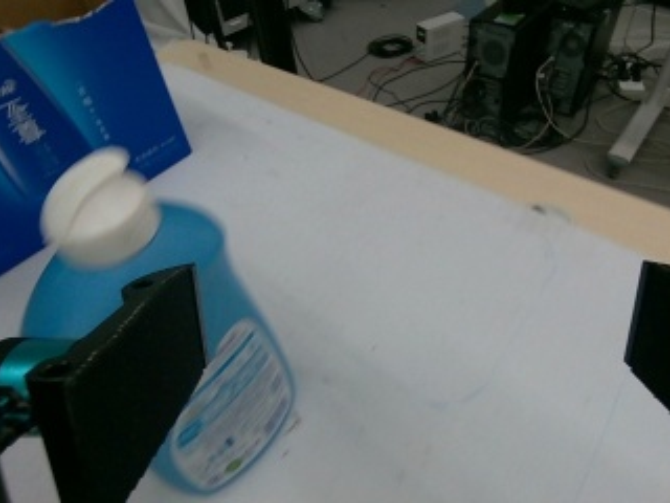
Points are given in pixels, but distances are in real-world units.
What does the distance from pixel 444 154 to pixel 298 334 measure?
10.13 inches

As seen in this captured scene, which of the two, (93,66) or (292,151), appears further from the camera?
(292,151)

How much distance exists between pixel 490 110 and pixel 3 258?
152.4 centimetres

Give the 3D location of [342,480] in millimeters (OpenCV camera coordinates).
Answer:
(5, 133, 264)

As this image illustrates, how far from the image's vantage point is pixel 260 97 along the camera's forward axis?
1.927 ft

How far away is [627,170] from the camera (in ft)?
4.55

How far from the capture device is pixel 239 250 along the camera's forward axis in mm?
397

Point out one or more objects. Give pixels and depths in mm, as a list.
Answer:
- bottle (237, 397): 233 mm
- box (38, 135): 383 mm

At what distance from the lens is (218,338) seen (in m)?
0.21

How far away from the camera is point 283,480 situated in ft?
0.88

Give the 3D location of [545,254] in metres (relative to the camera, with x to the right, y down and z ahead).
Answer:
(0.169, 0.003, 0.354)

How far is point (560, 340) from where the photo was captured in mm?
303

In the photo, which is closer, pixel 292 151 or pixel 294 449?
pixel 294 449

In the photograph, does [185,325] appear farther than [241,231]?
No

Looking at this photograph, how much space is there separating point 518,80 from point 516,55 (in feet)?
0.36

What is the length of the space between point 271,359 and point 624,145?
4.988 ft

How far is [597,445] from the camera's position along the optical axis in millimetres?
256

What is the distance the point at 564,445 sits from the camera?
0.26m
